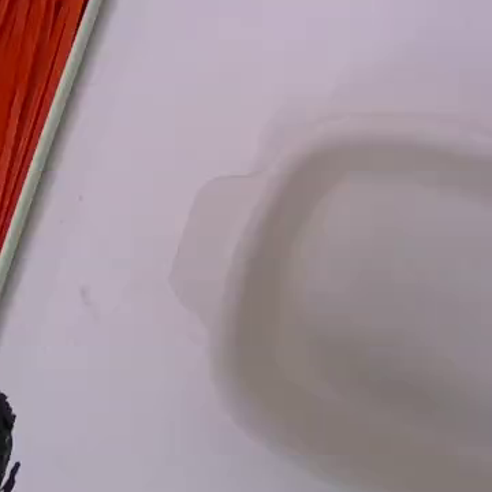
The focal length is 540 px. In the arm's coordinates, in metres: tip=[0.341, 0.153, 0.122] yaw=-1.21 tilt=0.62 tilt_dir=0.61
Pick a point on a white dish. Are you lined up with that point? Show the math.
White dish: pixel (409, 269)
Spot straight below the gripper: (327, 345)
Error right in the image: about 0.037 m
Error up in the image: about 0.034 m
Image right, in the arm's axes = (cos(yaw), sin(yaw)) = (cos(-1.21), sin(-1.21)) = (0.353, -0.936)
Image up, in the arm's axes = (-sin(yaw), cos(yaw)) = (0.936, 0.353)
Move = error right * image right + error up * image up = 0.037 * (0.353, -0.936) + 0.034 * (0.936, 0.353) = (0.045, -0.023) m
Goal = tip + move = (0.341, 0.153) + (0.045, -0.023) = (0.386, 0.130) m
Length of the move = sqrt(0.045^2 + (-0.023)^2) = 0.051 m
Lined up (within 0.02 m)? 0.051 >= 0.02, so no
